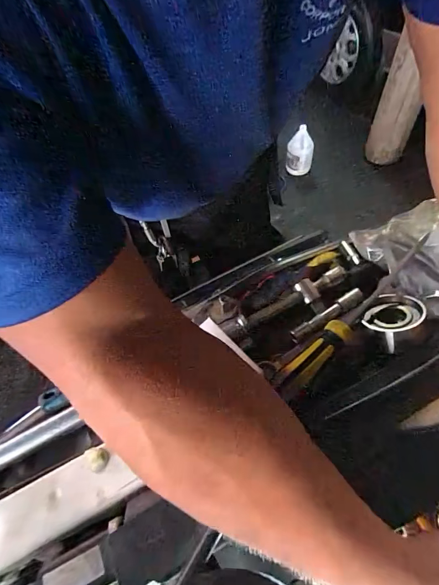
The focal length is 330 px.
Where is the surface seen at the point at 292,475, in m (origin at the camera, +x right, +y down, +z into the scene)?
(0.043, 0.108, 0.196)

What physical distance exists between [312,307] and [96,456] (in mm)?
266

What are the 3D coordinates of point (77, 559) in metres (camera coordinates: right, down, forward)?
(-0.108, 0.204, 0.254)

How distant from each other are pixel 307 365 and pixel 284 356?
0.144 feet

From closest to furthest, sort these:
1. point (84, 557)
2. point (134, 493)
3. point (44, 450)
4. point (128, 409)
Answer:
point (128, 409) → point (84, 557) → point (134, 493) → point (44, 450)

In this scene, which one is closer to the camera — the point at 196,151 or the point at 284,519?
the point at 284,519

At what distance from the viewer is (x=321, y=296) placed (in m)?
0.375

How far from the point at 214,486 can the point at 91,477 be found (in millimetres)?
172

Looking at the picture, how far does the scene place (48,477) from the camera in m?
0.310

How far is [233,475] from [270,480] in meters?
0.021

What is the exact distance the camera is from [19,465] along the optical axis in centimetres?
33.3

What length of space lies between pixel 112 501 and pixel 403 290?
1.152ft

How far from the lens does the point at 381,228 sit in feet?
1.244

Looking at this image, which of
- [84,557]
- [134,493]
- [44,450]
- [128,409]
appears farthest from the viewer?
[44,450]

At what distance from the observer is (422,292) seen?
13.49 inches

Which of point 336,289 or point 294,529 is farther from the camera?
point 336,289

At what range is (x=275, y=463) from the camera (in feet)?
0.634

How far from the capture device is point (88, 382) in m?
0.180

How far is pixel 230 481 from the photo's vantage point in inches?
7.33

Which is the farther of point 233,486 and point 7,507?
point 7,507

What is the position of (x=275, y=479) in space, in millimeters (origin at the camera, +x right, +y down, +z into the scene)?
(32, 106, 188)

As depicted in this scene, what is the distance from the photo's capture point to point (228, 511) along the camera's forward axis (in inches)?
7.53
